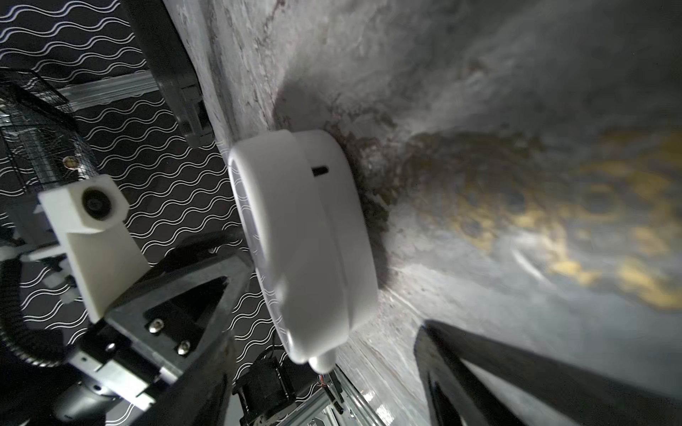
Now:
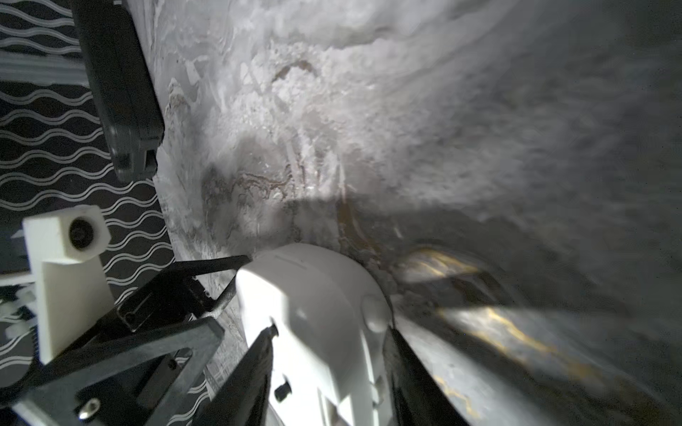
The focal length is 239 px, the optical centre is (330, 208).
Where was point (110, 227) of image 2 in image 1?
[197, 194]
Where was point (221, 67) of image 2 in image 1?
out of view
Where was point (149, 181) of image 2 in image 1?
[217, 153]
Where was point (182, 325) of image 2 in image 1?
moved
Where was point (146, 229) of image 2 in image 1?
[223, 193]
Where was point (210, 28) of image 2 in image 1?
out of view
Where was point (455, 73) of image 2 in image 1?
out of view
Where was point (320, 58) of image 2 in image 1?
out of view
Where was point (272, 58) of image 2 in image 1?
out of view
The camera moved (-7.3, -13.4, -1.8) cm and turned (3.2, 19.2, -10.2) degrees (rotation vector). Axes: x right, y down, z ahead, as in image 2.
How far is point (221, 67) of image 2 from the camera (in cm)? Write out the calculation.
Match in image 1: out of view, so can't triangulate
Depth by eye ≈ 17.9 cm
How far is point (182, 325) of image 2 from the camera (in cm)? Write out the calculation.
Match in image 1: it moved, so can't triangulate
Depth by eye ≈ 13.6 cm
